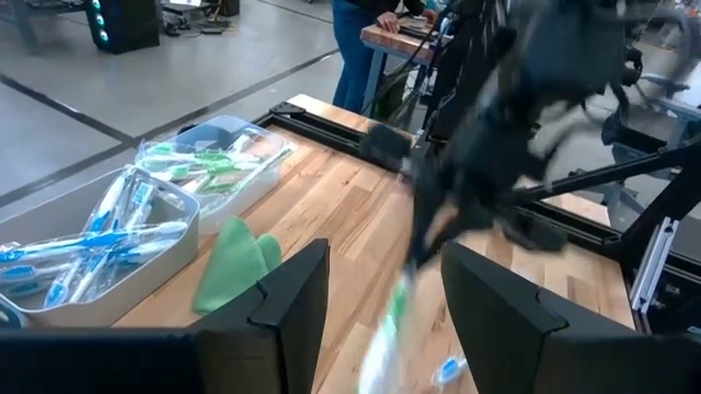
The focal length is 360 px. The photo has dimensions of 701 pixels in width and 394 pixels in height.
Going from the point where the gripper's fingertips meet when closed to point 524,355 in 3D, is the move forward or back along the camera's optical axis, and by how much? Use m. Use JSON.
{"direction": "back", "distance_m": 0.047}

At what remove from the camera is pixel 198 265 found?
0.469 meters

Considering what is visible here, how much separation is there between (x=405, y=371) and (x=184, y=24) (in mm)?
4351

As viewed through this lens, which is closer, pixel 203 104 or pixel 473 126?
pixel 473 126

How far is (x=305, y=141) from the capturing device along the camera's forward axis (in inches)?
30.07

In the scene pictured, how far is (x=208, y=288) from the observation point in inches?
17.01

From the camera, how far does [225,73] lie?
3.107 m

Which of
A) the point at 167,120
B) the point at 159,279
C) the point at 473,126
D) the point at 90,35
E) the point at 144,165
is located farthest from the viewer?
the point at 90,35

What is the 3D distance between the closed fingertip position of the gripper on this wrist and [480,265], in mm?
32

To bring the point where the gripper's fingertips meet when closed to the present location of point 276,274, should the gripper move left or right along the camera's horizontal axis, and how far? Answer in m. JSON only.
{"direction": "left", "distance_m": 0.027}

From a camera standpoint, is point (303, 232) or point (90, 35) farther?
point (90, 35)

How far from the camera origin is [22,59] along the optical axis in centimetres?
266.2

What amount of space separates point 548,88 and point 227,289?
1.292 feet

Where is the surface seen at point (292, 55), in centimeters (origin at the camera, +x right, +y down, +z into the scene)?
(-64.1, -155.7, 380.6)

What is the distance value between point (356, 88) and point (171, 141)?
1557mm

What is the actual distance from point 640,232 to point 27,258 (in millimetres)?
860

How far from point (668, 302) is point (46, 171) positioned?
8.043 ft

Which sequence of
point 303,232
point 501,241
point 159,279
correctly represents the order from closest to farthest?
point 159,279 → point 303,232 → point 501,241

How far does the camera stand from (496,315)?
2.81 inches

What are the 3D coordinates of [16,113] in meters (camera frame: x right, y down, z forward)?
(-2.038, -0.526, 2.132)

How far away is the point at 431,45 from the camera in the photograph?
61.62 inches

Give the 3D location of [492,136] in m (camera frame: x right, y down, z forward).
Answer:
(0.106, -0.048, 0.269)

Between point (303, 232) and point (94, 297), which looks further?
point (303, 232)

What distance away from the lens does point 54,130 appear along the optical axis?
206.2 centimetres

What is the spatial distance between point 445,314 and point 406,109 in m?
2.496

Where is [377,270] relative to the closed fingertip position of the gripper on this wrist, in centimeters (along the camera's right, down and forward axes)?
(2.6, 8.5, 41.0)

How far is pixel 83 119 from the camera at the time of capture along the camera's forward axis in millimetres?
2207
